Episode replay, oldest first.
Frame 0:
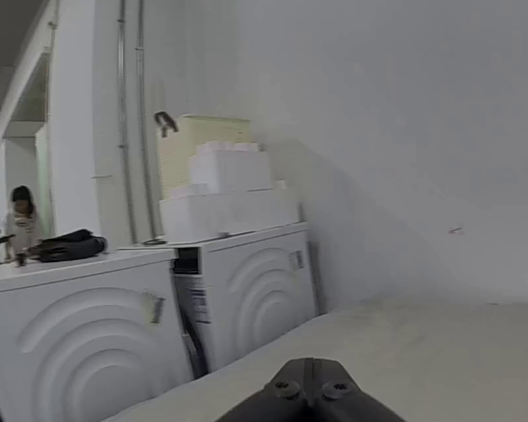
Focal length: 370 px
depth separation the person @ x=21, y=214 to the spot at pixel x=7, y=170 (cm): 81
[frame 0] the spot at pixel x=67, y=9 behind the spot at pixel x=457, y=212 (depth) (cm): 94
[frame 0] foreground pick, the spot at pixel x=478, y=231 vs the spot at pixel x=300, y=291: spot at pixel x=478, y=231
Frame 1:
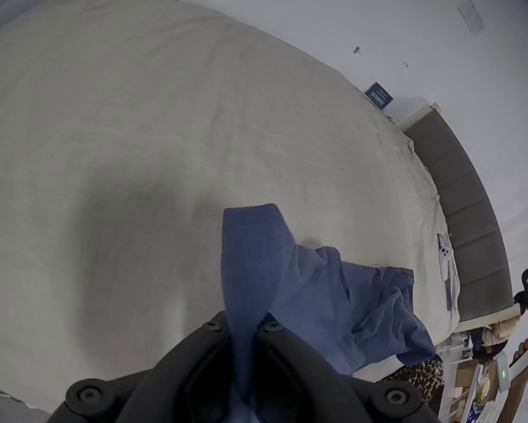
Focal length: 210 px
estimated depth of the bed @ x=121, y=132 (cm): 19
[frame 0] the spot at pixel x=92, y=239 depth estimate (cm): 115
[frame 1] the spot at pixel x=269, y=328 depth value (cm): 8
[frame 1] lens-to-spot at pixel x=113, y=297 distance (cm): 13
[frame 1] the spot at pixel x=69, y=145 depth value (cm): 15
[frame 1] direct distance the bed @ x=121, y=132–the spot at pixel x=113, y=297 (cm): 18
